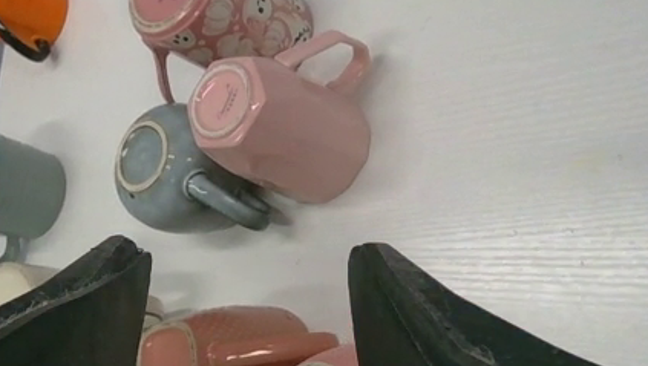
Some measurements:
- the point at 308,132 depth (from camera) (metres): 0.412
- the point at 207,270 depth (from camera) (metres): 0.517
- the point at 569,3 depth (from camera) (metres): 0.410
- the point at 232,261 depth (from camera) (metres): 0.507
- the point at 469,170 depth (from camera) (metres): 0.421
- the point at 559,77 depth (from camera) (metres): 0.404
